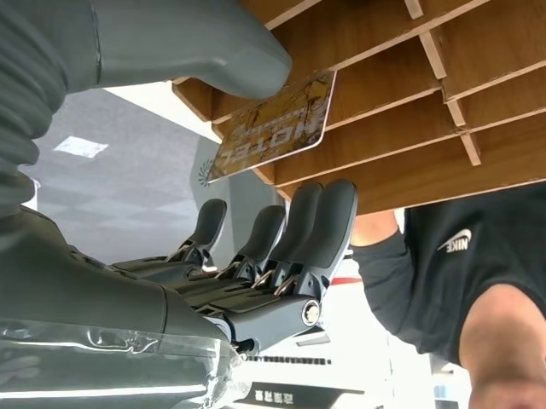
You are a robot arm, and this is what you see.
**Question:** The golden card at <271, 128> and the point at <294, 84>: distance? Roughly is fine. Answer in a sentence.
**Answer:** The point at <294, 84> lies at a distance from the golden card at <271, 128> of about 24 millimetres.

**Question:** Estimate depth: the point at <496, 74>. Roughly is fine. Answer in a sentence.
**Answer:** Measured from the camera, the point at <496, 74> is 135 millimetres away.

